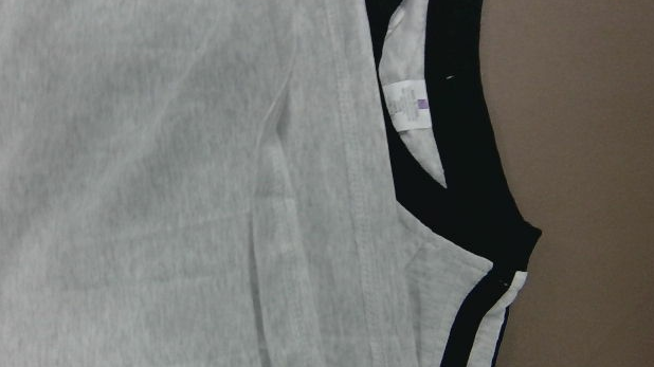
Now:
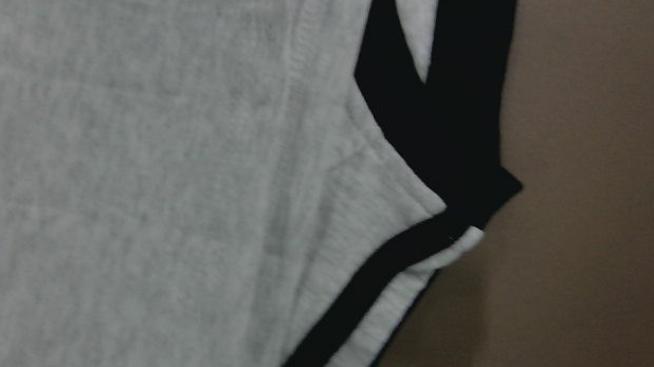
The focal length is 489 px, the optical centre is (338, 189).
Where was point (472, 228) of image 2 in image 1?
[517, 272]
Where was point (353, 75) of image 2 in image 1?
[397, 201]
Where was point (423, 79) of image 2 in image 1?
[444, 184]
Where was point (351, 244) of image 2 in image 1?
[441, 310]
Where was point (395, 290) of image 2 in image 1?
[484, 331]
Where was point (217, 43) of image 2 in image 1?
[308, 218]
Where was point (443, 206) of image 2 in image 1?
[491, 264]
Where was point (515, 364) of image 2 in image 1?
[596, 352]
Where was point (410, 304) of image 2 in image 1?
[497, 337]
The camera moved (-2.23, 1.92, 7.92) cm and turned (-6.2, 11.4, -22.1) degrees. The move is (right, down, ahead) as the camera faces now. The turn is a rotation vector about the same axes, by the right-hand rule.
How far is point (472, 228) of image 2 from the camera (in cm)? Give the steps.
Match in image 1: (517, 272)
Lens distortion: small
With the camera's turn undone = (517, 272) rotated by (6.2, -11.4, 22.1) degrees = (382, 256)
Parallax in x = 382 − 472 = -90 px
Pixels from centre = 382 − 338 = 44 px
Depth = (focal length × move right − pixels from centre × move ahead) ÷ parallax = (489 × (-2.23) − 44 × 7.92) ÷ (-90) = (-1090.47 − 348.48) ÷ (-90) = -1438.95 ÷ (-90) = 16.0 cm
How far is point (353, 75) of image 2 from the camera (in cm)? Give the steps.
Match in image 1: (397, 201)
Lens distortion: small
With the camera's turn undone = (397, 201) rotated by (6.2, -11.4, 22.1) degrees = (303, 152)
Parallax in y = 152 − 75 = 77 px
Pixels from centre = 152 − 189 = -37 px
Depth = (focal length × move down − pixels from centre × move ahead) ÷ parallax = (489 × 1.92 − (-37) × 7.92) ÷ 77 = (938.88 − (-293.04)) ÷ 77 = 1231.92 ÷ 77 = 16.0 cm
